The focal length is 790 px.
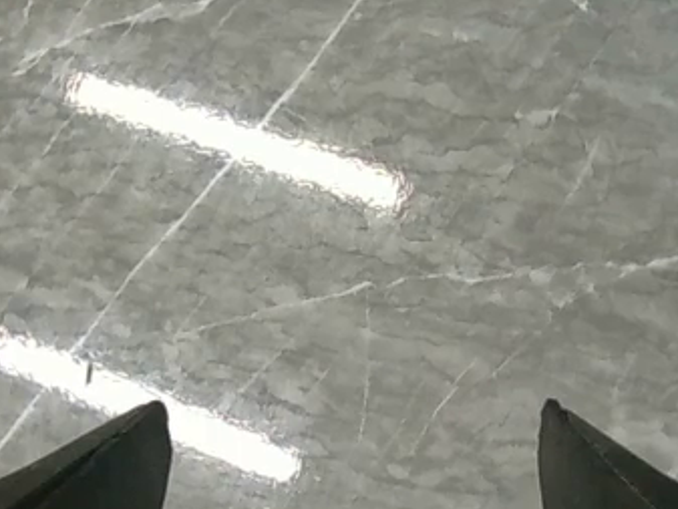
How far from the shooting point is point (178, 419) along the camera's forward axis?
35.8cm

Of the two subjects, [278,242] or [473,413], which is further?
[278,242]

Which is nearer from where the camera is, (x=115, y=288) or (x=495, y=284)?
(x=495, y=284)

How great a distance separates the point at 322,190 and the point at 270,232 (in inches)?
1.18

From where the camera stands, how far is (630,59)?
324 millimetres

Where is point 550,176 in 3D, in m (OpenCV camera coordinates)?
(0.088, -0.032, 0.328)

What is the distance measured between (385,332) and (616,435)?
10.5cm

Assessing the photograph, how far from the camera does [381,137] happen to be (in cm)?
34.7

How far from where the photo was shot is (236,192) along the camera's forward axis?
0.361 metres

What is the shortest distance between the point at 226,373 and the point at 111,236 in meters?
0.084

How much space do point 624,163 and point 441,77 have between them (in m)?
0.085

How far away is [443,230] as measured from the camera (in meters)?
0.337

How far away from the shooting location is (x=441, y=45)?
344mm

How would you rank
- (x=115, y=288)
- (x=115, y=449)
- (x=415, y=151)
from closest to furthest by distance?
(x=115, y=449) < (x=415, y=151) < (x=115, y=288)

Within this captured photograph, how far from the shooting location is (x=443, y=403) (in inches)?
13.01

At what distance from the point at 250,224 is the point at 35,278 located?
110 mm

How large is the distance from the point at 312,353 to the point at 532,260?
0.102 m

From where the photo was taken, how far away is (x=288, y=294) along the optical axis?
351mm

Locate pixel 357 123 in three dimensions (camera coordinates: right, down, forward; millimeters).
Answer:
(8, -56, 350)

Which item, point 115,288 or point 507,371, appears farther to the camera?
point 115,288

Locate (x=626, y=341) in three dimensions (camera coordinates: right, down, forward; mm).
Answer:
(117, 35, 315)

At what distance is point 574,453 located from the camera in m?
0.116

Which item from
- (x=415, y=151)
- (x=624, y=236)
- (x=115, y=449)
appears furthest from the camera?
(x=415, y=151)
